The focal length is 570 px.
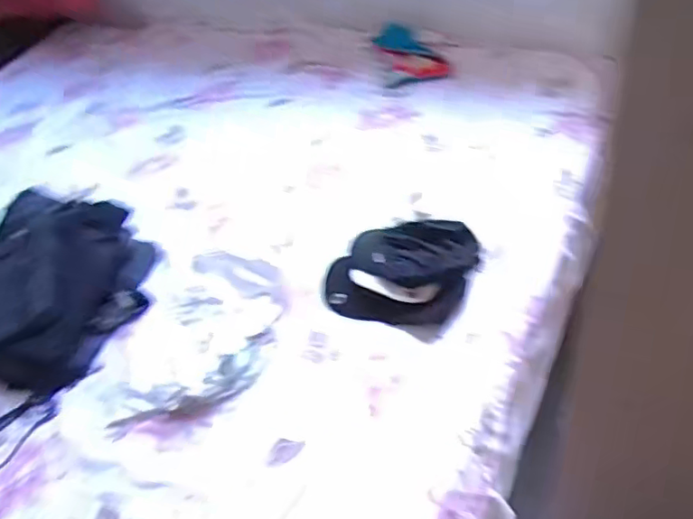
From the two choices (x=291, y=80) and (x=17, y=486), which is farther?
(x=291, y=80)

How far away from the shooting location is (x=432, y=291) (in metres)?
1.057

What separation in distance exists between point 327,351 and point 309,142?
2.346 feet

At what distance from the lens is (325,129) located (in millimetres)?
1566

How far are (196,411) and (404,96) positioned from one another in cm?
101.1

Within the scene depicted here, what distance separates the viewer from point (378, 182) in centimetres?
134.5

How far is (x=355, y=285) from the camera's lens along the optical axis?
1080 millimetres

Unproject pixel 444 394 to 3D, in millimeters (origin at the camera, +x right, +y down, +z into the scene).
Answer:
(163, 226, 919)

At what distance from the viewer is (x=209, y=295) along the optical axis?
3.755 ft

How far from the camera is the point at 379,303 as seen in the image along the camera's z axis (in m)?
1.064

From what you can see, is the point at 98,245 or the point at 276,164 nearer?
the point at 98,245

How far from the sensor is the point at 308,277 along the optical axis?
1148 millimetres

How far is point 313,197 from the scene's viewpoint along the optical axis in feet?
4.459

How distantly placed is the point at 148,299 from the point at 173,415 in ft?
1.012

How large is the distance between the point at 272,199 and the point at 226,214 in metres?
0.112

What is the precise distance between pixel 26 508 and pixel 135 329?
343 millimetres

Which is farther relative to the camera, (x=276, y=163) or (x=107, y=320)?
(x=276, y=163)

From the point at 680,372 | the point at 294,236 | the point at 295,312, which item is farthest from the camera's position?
the point at 294,236

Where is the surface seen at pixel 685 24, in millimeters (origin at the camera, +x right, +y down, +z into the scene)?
(494, -344, 791)

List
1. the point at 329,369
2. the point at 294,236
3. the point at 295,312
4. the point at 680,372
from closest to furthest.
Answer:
the point at 680,372 → the point at 329,369 → the point at 295,312 → the point at 294,236

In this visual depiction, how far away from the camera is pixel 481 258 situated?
1072 millimetres

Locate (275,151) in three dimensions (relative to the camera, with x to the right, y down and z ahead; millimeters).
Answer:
(-172, -273, 1527)

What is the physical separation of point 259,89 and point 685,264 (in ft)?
4.515
